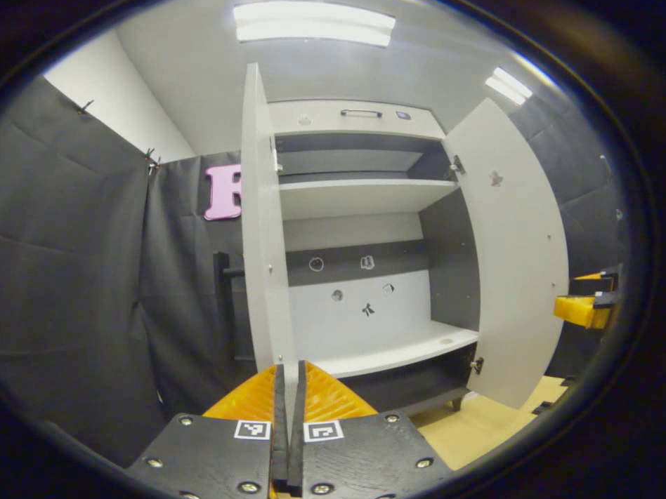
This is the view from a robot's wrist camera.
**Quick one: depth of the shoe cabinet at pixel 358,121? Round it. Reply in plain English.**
About 51 cm from the camera.

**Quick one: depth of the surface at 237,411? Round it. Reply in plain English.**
About 7 cm from the camera.

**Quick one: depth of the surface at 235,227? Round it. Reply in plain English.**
About 95 cm from the camera.

